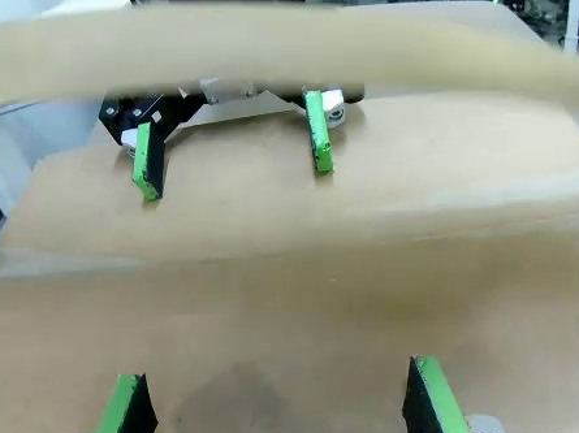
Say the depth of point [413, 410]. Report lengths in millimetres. About 126 millimetres.
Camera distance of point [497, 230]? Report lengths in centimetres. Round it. About 20 centimetres.
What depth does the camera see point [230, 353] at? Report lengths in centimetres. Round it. About 17 centimetres.
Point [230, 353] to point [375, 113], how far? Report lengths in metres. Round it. About 0.17 metres.
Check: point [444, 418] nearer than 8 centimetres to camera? Nope.
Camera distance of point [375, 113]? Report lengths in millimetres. About 279 millimetres.
